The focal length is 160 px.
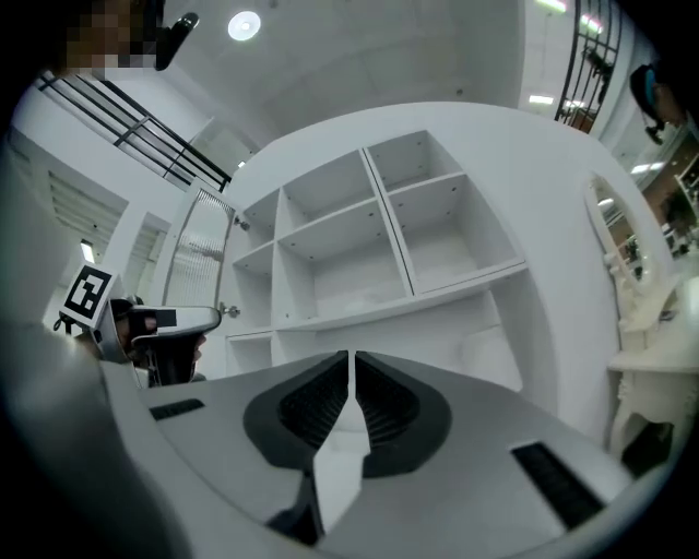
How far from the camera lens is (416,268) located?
0.617m

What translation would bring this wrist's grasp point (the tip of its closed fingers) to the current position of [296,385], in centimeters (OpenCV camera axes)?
(-1.8, -0.3, -4.3)

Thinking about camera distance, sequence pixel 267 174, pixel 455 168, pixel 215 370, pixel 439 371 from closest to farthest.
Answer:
pixel 439 371 < pixel 455 168 < pixel 215 370 < pixel 267 174

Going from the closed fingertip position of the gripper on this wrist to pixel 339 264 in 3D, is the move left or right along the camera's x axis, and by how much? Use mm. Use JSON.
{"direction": "left", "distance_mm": 50}

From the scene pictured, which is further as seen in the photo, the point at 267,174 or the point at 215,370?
the point at 267,174

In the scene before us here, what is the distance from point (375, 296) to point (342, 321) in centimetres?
21.0

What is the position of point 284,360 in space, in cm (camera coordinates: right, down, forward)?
(-20.6, 26.8, 45.3)

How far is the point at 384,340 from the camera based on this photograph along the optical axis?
577mm

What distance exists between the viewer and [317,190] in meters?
0.767

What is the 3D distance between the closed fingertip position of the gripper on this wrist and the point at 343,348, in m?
0.567

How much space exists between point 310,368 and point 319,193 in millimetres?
853

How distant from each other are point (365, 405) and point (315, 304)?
64.9cm

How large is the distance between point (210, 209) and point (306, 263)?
0.529 m

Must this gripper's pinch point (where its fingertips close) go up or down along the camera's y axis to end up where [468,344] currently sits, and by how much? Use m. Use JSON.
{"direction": "down", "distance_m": 0.134}

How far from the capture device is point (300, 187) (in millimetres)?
730

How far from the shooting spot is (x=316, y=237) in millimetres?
607

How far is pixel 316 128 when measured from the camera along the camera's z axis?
147.2 centimetres

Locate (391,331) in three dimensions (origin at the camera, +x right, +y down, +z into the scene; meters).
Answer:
(0.146, 0.212, 0.579)

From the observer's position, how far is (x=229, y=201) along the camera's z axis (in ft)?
2.308

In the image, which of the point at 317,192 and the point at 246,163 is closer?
the point at 317,192

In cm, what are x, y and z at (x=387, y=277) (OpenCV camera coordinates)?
(14.0, 1.6, 64.2)

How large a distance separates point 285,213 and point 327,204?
26.0 cm

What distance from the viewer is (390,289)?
24.49 inches

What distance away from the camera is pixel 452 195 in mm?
485

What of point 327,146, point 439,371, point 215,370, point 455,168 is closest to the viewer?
point 439,371

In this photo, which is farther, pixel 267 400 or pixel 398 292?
pixel 398 292

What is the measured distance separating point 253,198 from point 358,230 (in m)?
1.311
